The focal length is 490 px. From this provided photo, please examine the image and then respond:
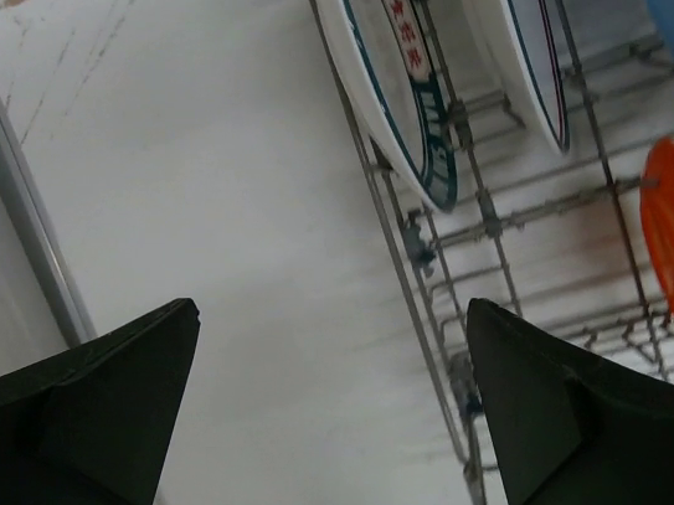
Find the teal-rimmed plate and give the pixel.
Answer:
[394,62]

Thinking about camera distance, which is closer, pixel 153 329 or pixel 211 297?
pixel 153 329

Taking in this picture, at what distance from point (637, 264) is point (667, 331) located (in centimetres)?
6.1

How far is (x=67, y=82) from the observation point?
0.453m

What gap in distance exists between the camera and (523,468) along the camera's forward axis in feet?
0.325

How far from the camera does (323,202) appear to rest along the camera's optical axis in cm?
42.3

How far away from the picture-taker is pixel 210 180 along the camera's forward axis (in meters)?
0.442

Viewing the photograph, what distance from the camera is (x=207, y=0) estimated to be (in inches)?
16.32

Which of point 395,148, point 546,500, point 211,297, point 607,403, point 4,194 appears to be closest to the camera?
point 607,403

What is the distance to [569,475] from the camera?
7.9 centimetres

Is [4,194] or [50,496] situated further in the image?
[4,194]

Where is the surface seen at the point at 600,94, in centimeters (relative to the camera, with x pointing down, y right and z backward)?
(-12.1, 20.1, -36.5)

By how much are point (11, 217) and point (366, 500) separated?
481 mm

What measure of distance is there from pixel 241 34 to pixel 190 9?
0.167 feet

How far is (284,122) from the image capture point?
420 mm

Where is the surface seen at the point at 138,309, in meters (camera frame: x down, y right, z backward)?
(0.056, -0.196, -0.481)

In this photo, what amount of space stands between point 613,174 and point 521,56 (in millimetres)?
233

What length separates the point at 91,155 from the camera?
18.17 inches
